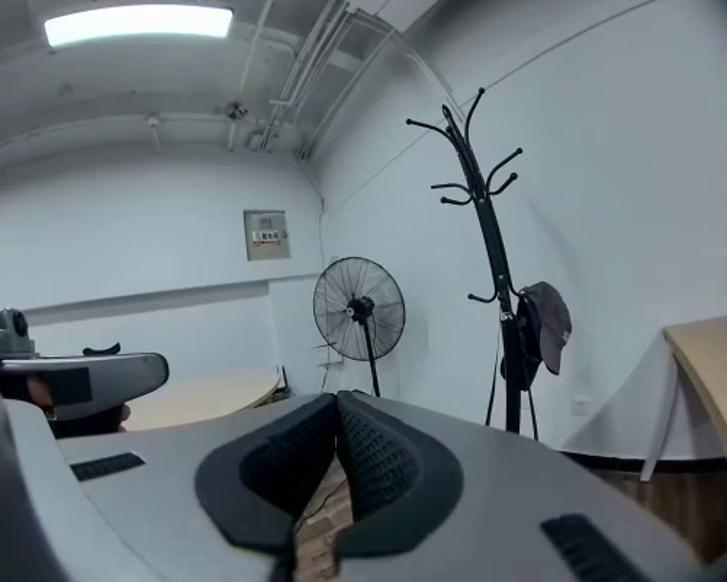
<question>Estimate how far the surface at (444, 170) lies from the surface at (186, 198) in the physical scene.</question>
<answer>approximately 237.0 centimeters</answer>
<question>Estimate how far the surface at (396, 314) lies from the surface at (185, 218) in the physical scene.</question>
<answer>approximately 218.3 centimeters</answer>
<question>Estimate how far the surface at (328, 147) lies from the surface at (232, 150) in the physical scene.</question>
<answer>approximately 115.4 centimeters</answer>
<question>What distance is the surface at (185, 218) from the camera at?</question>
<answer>approximately 168.6 centimeters</answer>
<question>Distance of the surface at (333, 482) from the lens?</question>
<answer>approximately 117.7 centimeters</answer>
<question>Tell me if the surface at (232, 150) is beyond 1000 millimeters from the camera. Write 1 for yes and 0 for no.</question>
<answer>1</answer>
